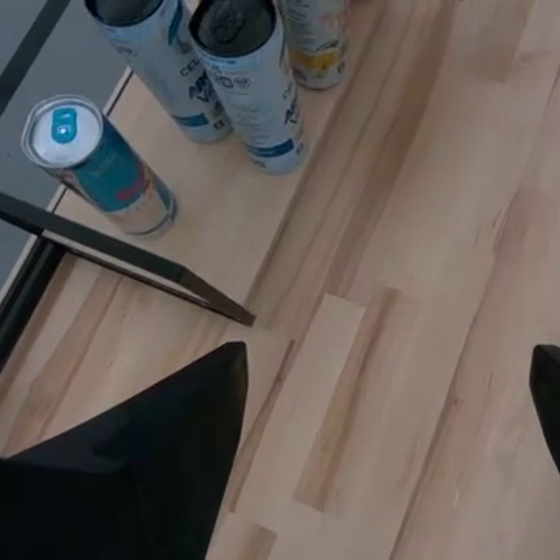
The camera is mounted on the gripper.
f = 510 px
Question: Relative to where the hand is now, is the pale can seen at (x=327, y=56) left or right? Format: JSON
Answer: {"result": "left"}

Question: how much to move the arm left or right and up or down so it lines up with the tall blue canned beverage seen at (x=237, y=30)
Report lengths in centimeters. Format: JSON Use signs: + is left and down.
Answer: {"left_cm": 8.2, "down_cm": -9.7}

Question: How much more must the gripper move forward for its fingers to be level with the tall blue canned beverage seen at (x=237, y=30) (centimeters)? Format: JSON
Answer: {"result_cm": 23.8}

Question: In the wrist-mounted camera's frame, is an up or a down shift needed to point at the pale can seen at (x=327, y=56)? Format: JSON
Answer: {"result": "up"}

